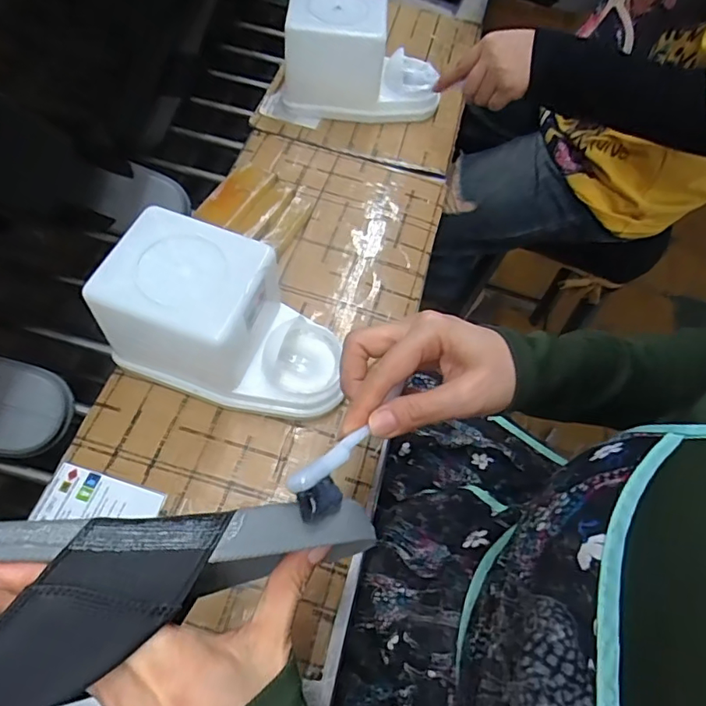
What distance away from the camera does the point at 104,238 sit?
578mm

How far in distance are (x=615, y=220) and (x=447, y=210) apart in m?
0.24

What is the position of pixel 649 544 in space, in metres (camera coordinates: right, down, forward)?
(0.117, 0.075, 0.206)

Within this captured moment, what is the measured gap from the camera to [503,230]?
81.3 cm

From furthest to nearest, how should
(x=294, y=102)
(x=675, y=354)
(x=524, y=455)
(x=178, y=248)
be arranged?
(x=294, y=102) > (x=524, y=455) > (x=178, y=248) > (x=675, y=354)

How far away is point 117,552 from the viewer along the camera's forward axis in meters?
0.21

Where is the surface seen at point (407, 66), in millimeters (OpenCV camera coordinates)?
(67, -352, 644)

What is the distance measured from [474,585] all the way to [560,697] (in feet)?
0.61

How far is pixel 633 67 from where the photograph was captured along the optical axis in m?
0.55

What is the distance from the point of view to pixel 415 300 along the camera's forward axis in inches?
20.25

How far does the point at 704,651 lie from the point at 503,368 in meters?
0.15

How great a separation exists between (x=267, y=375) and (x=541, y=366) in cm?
21.3

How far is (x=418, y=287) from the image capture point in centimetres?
52.4

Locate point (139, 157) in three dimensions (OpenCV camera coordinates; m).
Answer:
(-0.271, -0.247, 0.663)

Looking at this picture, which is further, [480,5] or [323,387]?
[480,5]

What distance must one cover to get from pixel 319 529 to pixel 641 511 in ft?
0.45

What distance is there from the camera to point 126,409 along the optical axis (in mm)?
430

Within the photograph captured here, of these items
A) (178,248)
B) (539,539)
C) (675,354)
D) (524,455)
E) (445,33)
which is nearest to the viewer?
(539,539)

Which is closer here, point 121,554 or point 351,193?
point 121,554

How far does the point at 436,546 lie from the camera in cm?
47.4

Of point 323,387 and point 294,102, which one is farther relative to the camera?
point 294,102

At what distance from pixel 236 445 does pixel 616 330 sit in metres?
1.39

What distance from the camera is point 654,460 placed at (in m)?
0.23
